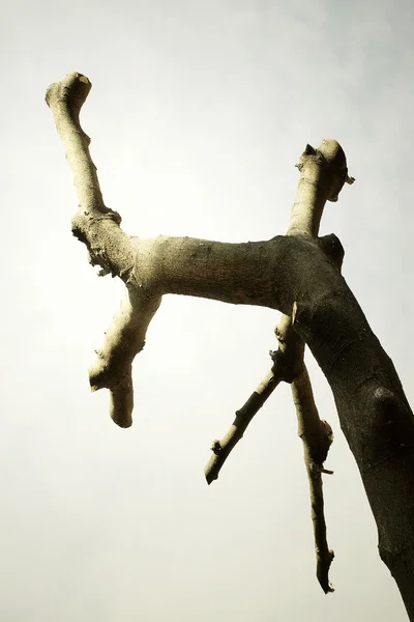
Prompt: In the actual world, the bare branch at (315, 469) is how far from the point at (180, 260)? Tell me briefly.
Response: Looks like 60.8 cm.

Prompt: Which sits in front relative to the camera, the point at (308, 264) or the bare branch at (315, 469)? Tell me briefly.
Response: It looks like the point at (308, 264) is nearer.

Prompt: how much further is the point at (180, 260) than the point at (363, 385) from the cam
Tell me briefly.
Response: Roughly 20.7 cm farther from the camera.

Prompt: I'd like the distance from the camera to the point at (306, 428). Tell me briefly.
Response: I'd estimate 114.4 cm.

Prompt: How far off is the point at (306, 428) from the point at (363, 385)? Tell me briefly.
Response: The distance is about 58.7 cm.

